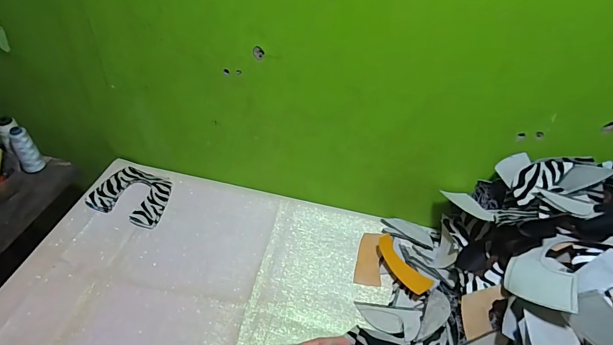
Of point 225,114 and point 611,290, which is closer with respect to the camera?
point 611,290

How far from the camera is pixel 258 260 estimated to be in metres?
0.713

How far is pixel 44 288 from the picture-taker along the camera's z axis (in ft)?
2.032

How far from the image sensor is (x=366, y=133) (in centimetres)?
68.7

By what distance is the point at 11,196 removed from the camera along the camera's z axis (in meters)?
0.762

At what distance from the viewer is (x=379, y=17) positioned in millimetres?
556

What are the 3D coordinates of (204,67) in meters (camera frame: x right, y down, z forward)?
(-0.192, -0.196, 0.664)

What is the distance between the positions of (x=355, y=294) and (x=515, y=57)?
1.541ft

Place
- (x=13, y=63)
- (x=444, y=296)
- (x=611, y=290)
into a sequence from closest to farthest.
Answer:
1. (x=611, y=290)
2. (x=444, y=296)
3. (x=13, y=63)

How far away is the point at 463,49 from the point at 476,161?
0.210 meters

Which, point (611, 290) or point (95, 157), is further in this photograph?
point (95, 157)

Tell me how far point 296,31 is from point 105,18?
13.77 inches

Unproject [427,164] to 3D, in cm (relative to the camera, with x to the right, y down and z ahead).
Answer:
(22.6, -1.5, 70.3)

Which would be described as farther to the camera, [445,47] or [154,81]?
[154,81]

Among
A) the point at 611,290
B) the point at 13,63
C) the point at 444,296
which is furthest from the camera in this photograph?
the point at 13,63

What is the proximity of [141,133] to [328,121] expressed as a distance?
43.9 centimetres

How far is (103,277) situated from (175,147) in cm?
30.5

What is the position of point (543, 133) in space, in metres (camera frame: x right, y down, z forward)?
(0.383, -0.065, 0.616)

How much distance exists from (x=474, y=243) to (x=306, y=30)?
0.469 metres

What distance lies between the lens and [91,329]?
0.592 metres

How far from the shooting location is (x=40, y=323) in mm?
581

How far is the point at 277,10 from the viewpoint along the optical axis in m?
0.571

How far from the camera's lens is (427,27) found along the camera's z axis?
1.814ft
